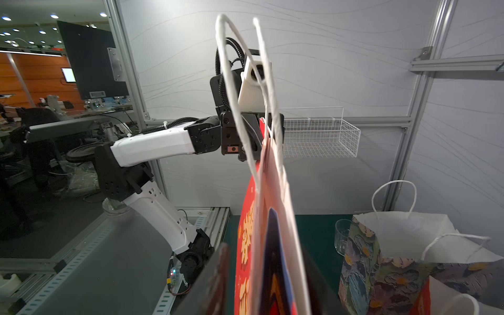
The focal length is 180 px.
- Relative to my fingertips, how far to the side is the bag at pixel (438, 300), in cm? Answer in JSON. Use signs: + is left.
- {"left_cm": -25.9}
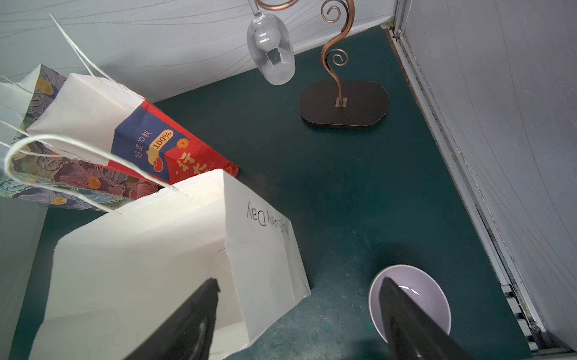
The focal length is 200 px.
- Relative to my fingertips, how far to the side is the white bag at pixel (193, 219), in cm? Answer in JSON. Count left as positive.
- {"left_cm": 14.5}
